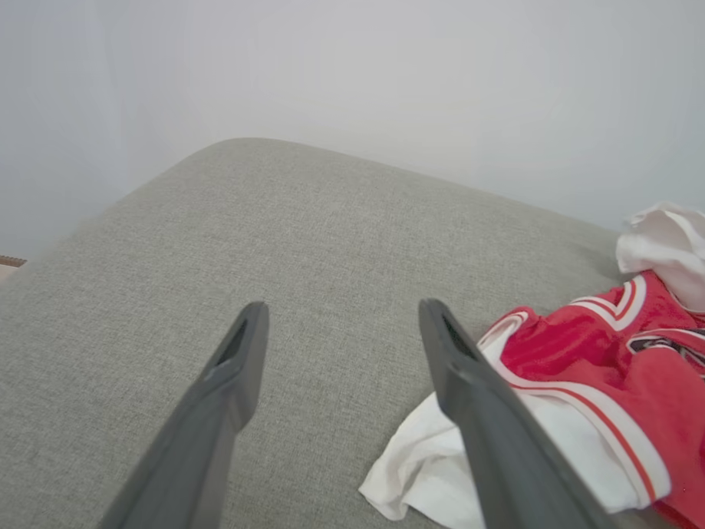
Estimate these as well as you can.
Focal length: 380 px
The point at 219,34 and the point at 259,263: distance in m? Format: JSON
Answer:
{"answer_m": 0.466}
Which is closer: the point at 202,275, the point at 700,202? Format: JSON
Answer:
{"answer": "point at 202,275"}
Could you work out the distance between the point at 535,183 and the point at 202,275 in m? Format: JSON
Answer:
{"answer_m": 0.534}
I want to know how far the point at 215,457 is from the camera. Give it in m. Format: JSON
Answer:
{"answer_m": 0.065}
